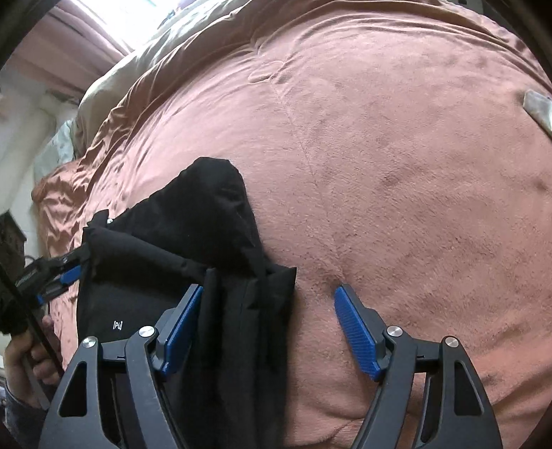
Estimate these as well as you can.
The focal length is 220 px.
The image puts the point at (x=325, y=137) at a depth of eighteen centimetres.
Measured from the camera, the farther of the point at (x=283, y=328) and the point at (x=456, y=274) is the point at (x=283, y=328).
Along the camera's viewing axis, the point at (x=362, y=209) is fourteen centimetres out.
